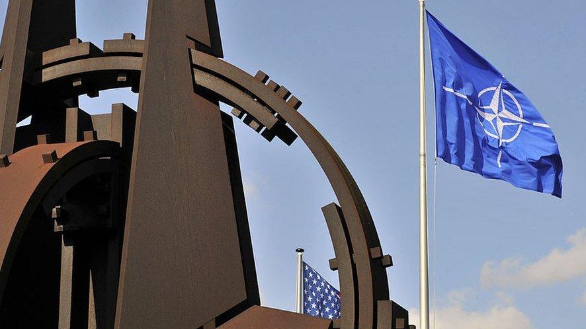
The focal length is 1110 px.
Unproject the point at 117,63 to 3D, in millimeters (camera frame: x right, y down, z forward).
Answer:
(-1647, -946, 10375)

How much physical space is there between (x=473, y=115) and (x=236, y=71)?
6103 millimetres

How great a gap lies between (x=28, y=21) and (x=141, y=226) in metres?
2.77

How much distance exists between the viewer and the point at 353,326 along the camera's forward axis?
9004 mm

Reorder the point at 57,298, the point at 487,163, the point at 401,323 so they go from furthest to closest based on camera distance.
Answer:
the point at 487,163 → the point at 57,298 → the point at 401,323

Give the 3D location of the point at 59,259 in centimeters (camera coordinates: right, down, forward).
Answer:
(-229, 94, 1084)

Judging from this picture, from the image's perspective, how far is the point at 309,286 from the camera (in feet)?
71.2

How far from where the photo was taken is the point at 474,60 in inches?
618

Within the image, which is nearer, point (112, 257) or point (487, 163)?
point (112, 257)

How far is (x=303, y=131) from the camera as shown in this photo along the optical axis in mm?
9584

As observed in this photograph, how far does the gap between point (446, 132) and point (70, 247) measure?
6.23 meters

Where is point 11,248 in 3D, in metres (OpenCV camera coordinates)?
(-2.29, 0.68, 9.00)

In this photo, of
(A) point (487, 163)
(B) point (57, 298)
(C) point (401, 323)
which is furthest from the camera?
(A) point (487, 163)

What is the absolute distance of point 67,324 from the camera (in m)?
10.3

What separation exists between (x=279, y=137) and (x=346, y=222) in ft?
3.74

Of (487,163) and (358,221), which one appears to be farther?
(487,163)

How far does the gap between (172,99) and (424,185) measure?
5.21 meters

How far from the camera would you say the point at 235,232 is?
984 cm

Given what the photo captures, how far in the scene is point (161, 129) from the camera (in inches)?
390

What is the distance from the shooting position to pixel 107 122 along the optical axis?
10.9 metres

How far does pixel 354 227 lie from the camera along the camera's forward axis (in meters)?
9.22

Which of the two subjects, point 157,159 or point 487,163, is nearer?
point 157,159

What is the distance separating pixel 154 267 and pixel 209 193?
0.89 meters
